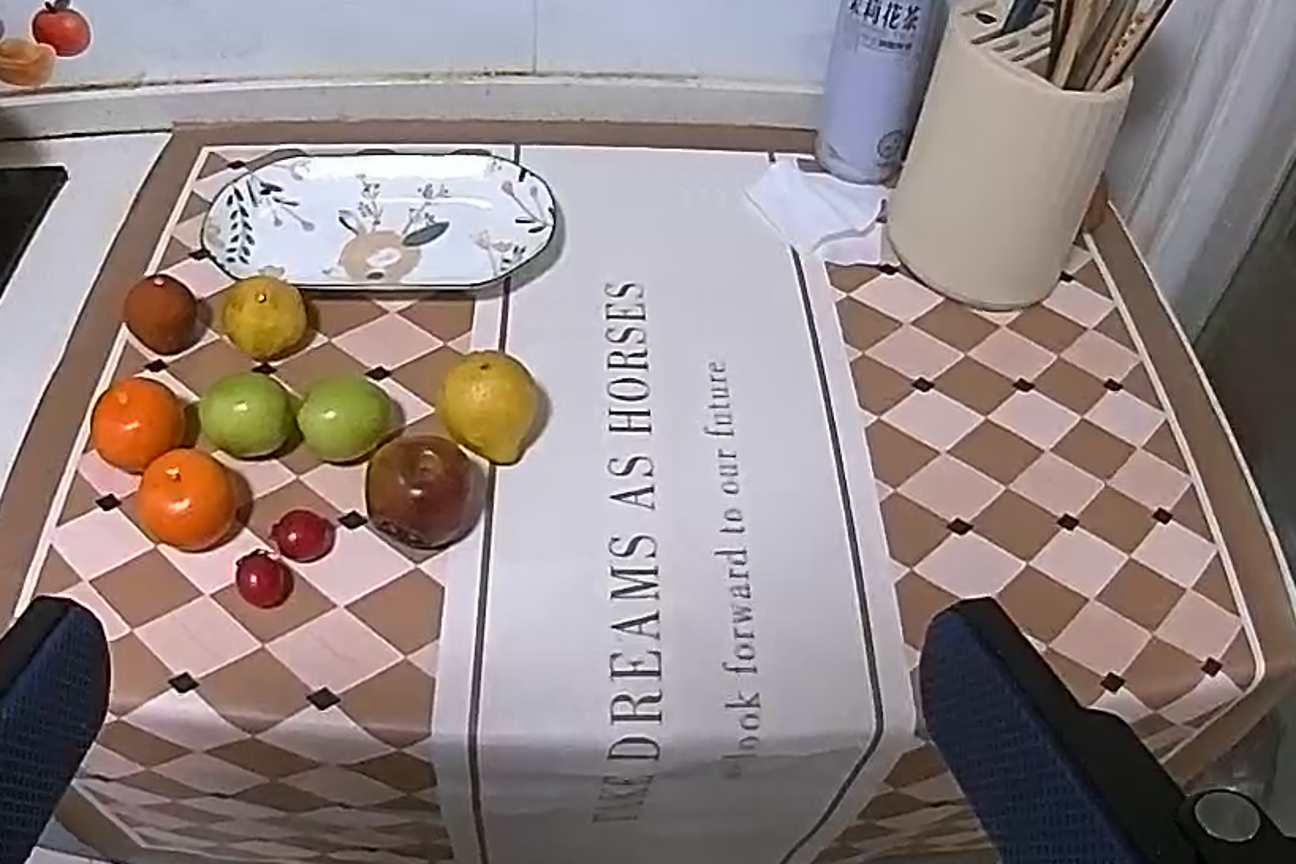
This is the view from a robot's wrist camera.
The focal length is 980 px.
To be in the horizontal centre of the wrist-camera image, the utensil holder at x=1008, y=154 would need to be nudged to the left.
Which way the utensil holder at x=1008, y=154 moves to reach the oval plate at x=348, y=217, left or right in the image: left.
